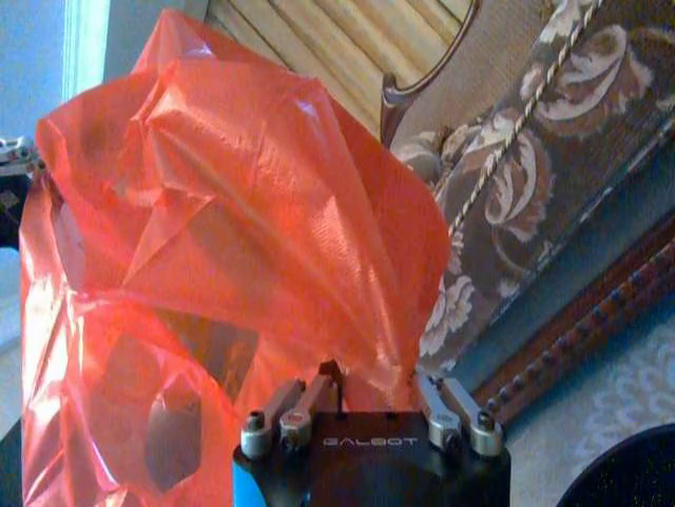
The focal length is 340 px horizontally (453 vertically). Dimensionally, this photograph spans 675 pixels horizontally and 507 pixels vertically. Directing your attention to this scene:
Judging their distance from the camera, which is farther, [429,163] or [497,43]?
[497,43]

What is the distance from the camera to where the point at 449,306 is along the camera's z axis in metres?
0.726

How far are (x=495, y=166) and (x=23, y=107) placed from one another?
253.9cm

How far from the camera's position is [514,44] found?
1.236m

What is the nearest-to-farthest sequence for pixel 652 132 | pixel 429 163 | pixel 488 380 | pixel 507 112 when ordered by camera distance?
pixel 652 132 < pixel 507 112 < pixel 488 380 < pixel 429 163

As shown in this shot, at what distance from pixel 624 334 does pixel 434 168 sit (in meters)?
0.517

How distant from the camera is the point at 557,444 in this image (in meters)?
0.752

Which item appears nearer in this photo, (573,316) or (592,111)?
(592,111)

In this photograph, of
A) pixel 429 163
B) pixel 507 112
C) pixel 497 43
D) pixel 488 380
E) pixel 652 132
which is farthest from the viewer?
pixel 497 43

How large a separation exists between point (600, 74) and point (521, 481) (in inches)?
25.58

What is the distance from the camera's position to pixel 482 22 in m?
1.346

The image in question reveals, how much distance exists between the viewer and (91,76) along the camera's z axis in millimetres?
2066

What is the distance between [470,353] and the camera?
0.823 metres

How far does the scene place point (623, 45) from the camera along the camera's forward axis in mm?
499

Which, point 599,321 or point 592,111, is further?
point 599,321

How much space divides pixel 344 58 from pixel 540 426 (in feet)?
6.342

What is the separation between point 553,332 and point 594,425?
0.511 ft

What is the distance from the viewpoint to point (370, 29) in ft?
6.852

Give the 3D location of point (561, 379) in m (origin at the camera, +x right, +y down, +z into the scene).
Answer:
(0.535, 0.217, 0.829)

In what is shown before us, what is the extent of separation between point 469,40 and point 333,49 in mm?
1070

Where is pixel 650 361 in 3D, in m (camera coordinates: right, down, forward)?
(0.597, 0.146, 0.660)

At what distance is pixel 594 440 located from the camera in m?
0.675

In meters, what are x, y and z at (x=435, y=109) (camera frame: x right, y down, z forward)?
(0.406, -0.491, 1.483)
